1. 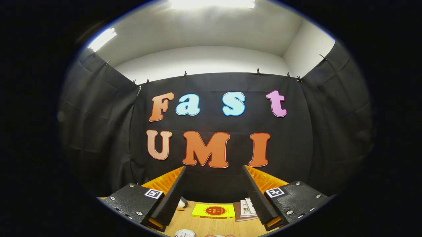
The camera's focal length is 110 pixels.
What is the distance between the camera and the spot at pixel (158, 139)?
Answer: roughly 866 millimeters
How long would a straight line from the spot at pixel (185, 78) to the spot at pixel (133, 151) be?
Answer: roughly 1022 millimeters
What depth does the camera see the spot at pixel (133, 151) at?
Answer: roughly 850 millimeters
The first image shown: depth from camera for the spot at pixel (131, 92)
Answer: roughly 985 millimeters
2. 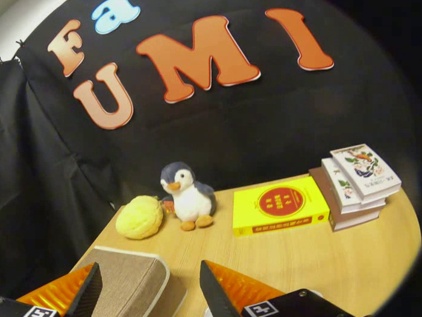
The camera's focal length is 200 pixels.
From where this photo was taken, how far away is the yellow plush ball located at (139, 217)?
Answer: roughly 542 millimeters
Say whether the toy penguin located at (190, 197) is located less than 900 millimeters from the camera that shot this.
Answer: yes
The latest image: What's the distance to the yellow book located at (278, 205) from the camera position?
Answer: roughly 508 millimeters
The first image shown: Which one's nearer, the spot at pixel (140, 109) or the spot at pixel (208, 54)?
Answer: the spot at pixel (140, 109)
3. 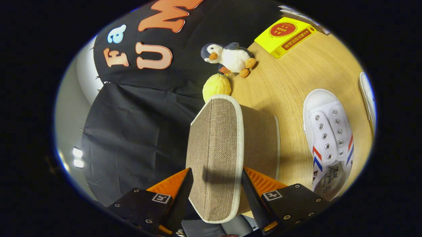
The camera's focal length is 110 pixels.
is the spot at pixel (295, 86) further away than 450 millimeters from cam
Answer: no
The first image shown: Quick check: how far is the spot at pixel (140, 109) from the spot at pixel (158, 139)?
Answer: roughly 490 millimeters
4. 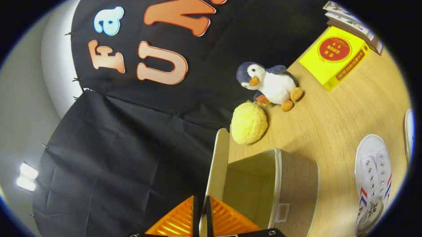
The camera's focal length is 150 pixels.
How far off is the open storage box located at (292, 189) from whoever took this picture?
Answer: roughly 183 millimeters
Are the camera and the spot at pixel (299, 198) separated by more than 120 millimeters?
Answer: yes
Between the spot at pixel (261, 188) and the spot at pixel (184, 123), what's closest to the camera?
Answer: the spot at pixel (261, 188)
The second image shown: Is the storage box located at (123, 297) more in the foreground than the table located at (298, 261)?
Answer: yes
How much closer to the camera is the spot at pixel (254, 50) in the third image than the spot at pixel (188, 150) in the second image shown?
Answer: 414 millimeters
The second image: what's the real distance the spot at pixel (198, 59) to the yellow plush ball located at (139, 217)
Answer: roughly 626 millimeters
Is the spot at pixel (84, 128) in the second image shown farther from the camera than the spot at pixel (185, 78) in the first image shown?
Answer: no
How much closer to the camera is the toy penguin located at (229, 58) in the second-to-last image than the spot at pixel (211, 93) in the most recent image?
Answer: 529 millimeters
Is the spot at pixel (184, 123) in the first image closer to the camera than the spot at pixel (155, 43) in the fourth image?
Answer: no
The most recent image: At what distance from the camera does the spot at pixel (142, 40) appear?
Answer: roughly 577 millimeters
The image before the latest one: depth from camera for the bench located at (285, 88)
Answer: roughly 232 millimeters
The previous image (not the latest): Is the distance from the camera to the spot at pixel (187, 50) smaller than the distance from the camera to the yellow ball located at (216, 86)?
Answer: no
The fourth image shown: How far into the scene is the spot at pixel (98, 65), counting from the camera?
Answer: roughly 715 millimeters
